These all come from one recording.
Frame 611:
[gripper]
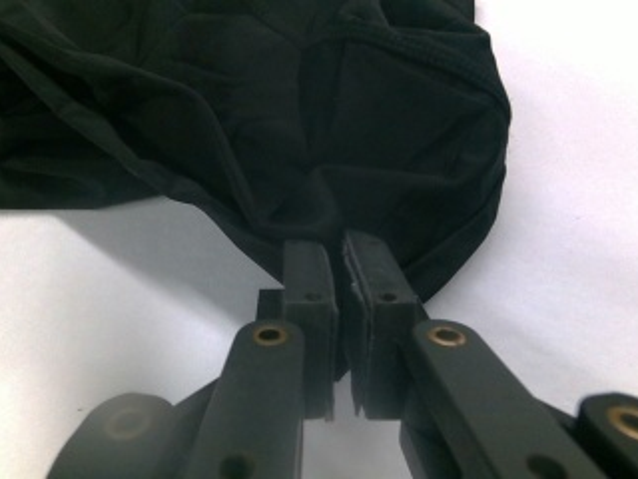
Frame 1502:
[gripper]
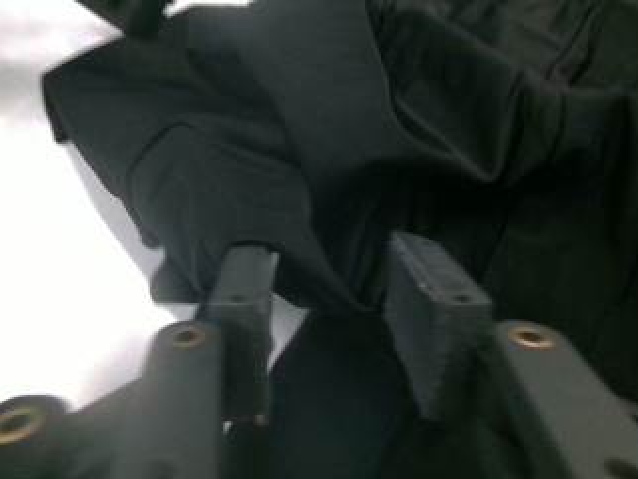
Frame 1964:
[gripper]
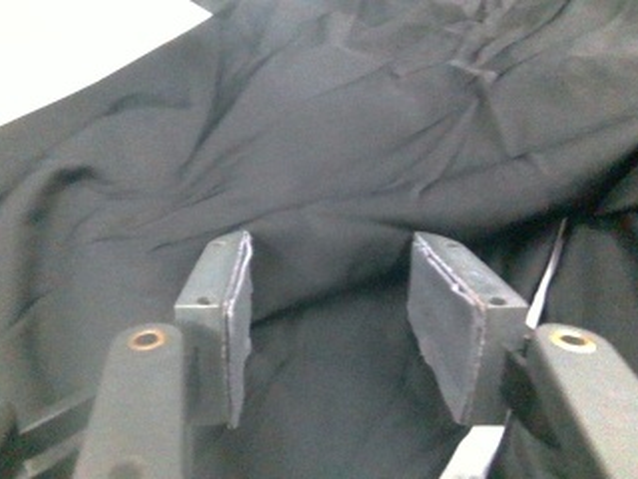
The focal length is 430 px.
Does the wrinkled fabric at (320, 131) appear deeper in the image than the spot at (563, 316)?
yes

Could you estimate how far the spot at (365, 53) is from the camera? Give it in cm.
~19.0 centimetres

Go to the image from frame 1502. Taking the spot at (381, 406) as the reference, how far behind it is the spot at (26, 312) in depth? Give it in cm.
~5.0 centimetres

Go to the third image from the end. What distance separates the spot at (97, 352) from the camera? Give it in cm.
~13.0 centimetres

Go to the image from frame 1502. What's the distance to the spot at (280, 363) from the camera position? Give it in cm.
~11.7 centimetres

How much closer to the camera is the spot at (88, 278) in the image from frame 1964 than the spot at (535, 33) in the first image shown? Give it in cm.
8.3 centimetres

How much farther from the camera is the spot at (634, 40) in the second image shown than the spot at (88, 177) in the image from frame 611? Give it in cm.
2.7 centimetres

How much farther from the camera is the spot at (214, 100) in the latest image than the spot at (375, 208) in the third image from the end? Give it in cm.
5.3 centimetres

